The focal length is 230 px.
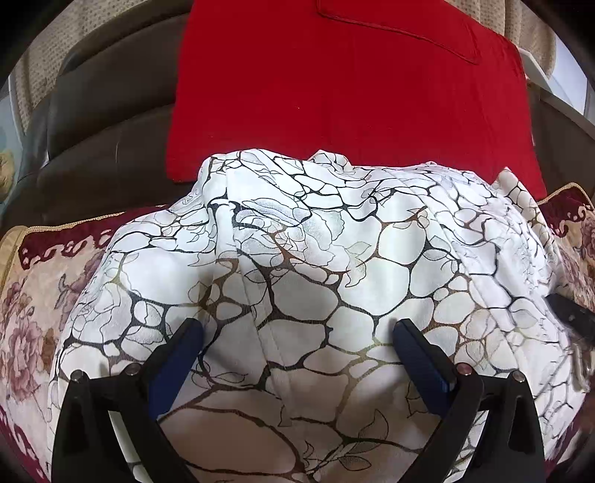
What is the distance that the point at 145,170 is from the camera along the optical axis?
0.938 ft

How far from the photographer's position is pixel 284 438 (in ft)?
0.24

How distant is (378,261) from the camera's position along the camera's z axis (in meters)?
0.12

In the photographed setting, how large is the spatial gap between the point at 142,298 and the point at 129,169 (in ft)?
1.00

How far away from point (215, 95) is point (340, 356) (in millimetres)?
359

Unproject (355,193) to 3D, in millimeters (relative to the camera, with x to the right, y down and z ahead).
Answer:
(39, -42, 150)

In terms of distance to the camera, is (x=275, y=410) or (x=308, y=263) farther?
(x=308, y=263)

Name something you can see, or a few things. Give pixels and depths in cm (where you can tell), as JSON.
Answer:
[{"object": "red cloth", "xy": [353, 93], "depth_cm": 28.1}, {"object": "white garment", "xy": [316, 242], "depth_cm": 12.5}, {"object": "floral cover", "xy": [34, 297]}]

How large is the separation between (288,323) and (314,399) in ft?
0.13

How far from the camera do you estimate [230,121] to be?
278mm

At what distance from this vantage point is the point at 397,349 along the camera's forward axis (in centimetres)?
9.5

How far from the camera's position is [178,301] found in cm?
11.2

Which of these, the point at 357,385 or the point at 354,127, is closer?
the point at 357,385

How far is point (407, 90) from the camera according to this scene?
28.0cm

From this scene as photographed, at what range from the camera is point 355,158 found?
30.8cm

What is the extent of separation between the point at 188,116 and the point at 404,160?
33.7cm

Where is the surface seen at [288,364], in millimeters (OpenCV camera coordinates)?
(-4, 49, 93)

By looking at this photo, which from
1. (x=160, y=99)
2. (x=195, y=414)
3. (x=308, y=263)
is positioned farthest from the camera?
(x=160, y=99)
